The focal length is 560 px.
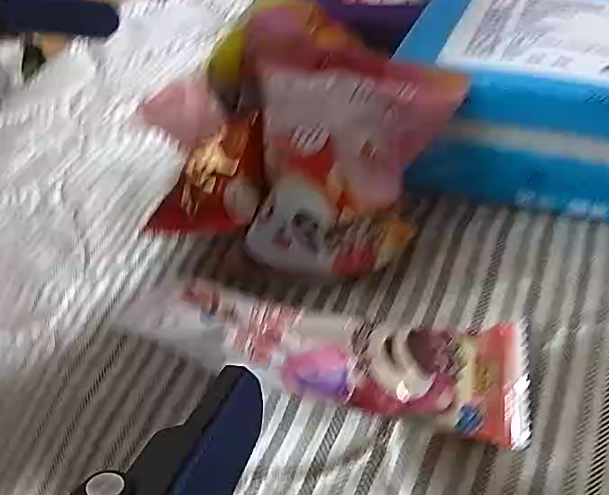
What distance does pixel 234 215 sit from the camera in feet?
0.63

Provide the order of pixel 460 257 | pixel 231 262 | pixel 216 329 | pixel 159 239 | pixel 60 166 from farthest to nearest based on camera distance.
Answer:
pixel 60 166 > pixel 159 239 > pixel 231 262 > pixel 460 257 > pixel 216 329

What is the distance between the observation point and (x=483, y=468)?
14.4 centimetres

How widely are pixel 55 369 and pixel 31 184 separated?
145mm

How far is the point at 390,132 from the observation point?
0.592 feet

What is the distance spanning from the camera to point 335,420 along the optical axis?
0.550ft

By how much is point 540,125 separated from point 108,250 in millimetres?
192

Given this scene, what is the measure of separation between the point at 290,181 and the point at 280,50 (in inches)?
2.47

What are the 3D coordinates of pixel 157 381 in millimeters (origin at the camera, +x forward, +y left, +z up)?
(196, 55, -48)

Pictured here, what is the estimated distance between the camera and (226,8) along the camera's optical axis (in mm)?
409

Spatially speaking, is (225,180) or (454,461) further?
(225,180)

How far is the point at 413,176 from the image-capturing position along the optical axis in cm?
21.4

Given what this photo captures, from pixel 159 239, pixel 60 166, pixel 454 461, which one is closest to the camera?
pixel 454 461

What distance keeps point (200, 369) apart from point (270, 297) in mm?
37

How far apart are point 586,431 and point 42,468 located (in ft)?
0.62

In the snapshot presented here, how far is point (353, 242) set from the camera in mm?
181

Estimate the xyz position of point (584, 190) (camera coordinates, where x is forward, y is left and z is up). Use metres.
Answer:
(0.178, -0.098, 0.020)

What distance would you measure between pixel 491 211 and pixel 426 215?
0.082ft

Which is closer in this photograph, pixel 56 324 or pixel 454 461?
pixel 454 461

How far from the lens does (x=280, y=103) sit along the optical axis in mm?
181

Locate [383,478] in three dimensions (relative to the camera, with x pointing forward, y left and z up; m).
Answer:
(0.151, -0.020, -0.067)

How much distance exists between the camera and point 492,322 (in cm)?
17.3

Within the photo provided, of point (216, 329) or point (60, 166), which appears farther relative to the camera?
point (60, 166)
